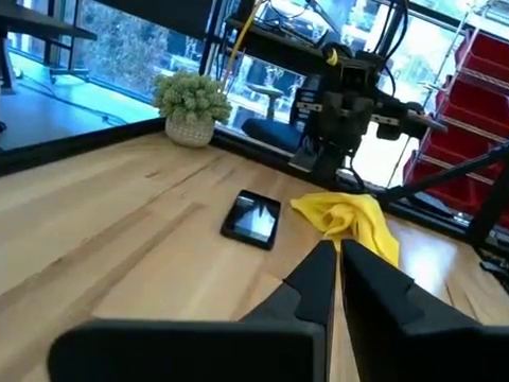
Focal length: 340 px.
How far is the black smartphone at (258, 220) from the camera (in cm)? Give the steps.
Actual size ~ 7.8 cm
Edges: (229, 211), (277, 227)
Apparent size = sqrt((277 - 229)**2 + (227 - 211)**2) = 51 px
Depth = focal length * actual size / apparent size = 340 * 7.8 / 51 = 52.0 cm
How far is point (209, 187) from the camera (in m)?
0.612
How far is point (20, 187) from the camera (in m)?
0.421
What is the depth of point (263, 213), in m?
0.563
